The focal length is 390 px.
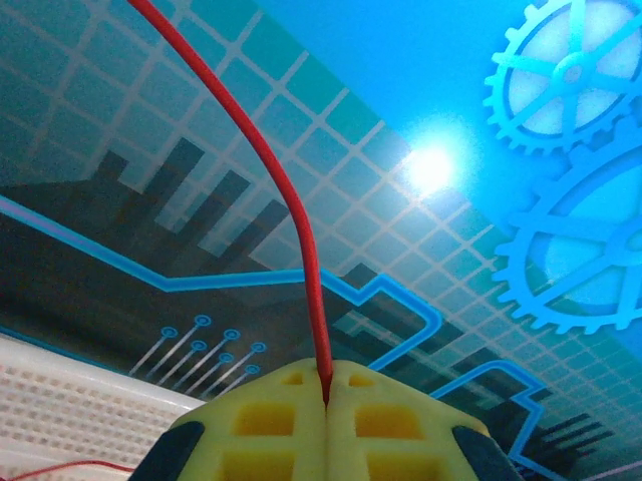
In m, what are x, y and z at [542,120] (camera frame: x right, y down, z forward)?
(0.170, -0.092, 0.298)

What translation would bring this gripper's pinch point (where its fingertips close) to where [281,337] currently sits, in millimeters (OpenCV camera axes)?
(-46, 76, 348)

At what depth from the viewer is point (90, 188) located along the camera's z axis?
1.030 feet

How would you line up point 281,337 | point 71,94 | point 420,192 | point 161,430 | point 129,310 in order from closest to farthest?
1. point 71,94
2. point 420,192
3. point 161,430
4. point 129,310
5. point 281,337

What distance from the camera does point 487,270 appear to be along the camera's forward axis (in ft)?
1.290

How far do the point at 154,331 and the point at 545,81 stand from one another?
0.430m

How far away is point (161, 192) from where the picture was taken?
32.0cm

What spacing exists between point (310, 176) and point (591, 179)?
0.242m

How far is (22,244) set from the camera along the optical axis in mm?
345

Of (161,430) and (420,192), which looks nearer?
(420,192)

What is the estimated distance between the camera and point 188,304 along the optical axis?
0.401m

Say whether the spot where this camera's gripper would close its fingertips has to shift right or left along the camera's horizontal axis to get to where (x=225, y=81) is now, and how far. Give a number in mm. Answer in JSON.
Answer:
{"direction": "left", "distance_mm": 67}

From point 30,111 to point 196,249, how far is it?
0.159 metres

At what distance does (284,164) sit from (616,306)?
16.04 inches

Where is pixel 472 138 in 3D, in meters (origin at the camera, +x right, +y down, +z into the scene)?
(0.119, -0.079, 0.304)

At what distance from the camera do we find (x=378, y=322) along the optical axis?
1.422 ft

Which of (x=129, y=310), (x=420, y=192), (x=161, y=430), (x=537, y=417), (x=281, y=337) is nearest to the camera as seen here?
(x=420, y=192)

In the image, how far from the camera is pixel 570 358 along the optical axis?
49.5 centimetres

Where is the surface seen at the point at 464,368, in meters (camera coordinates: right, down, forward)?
(0.184, 0.164, 0.497)

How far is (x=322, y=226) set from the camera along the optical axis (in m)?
0.349

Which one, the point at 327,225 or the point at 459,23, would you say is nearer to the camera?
the point at 459,23

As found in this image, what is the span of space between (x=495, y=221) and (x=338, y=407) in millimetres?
330

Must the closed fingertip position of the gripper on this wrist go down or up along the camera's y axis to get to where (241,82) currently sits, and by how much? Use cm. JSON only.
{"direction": "up", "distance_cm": 14.3}

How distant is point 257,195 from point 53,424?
267 mm

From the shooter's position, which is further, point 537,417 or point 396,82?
point 537,417

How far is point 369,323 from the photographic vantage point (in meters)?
0.433

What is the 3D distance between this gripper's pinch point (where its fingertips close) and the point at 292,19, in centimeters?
23.3
